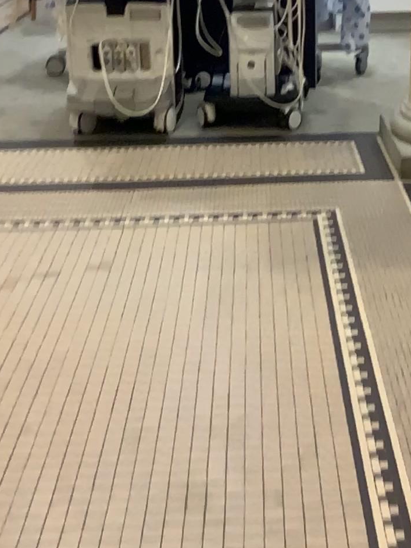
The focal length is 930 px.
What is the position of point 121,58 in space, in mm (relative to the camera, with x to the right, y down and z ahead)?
(-446, -1122, 4790)

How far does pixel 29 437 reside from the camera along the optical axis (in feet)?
8.06

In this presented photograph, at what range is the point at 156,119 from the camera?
188 inches

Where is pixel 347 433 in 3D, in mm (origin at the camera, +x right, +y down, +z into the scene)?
(359, 398, 2390)

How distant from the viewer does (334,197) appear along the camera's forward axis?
390cm

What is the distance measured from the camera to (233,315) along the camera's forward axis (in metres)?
3.01

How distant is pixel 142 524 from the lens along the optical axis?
2134 mm

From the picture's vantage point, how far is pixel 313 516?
212 cm

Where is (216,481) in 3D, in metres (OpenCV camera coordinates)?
(0.03, 0.48, 2.26)

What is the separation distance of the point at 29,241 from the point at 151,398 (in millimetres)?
1283

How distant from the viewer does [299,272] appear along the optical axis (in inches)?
129

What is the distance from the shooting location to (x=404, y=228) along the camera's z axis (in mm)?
3576

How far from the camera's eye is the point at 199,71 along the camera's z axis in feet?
16.0
